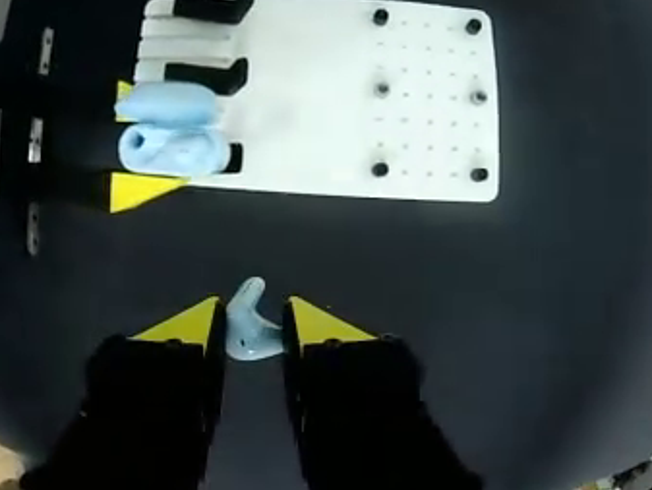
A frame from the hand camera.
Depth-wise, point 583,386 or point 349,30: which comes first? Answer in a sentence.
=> That would be point 349,30.
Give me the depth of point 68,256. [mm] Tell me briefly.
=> 307 millimeters or so.
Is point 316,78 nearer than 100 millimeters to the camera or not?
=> Nope.
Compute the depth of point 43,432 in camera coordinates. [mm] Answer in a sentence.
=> The depth is 330 millimeters.
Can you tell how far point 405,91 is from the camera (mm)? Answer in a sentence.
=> It's roughly 296 millimeters from the lens.
